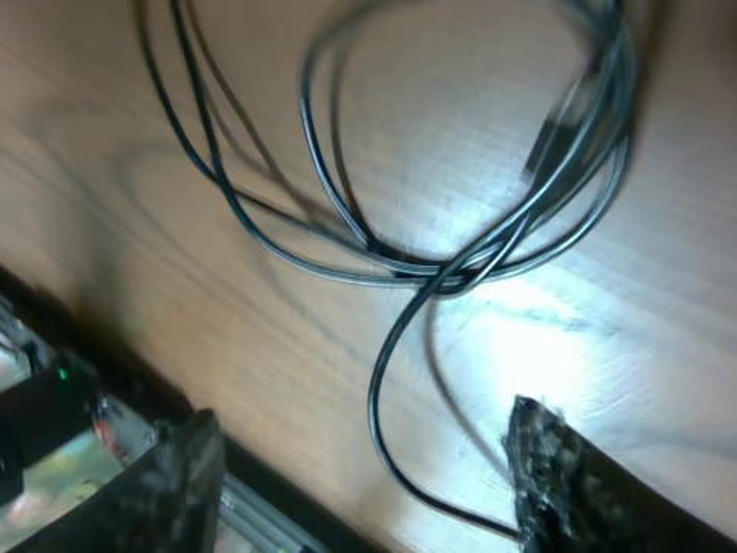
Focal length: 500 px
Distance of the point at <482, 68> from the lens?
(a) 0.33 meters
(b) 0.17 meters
b

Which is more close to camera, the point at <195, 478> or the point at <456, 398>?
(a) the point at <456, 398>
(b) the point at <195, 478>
b

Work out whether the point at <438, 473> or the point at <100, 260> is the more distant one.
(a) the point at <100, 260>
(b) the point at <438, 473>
a

